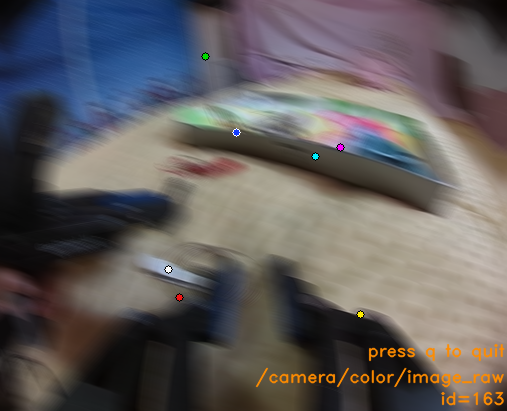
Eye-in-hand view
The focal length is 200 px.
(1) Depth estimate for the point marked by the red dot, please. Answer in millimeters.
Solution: around 111 millimetres
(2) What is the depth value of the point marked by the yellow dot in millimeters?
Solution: around 83 millimetres
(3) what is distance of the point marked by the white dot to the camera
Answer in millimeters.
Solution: around 123 millimetres
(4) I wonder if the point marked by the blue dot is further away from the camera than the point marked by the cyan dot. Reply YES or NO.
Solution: YES
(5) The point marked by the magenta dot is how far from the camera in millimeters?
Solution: around 236 millimetres
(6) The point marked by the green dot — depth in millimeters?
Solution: around 1105 millimetres
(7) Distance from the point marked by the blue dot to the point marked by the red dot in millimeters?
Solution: around 172 millimetres
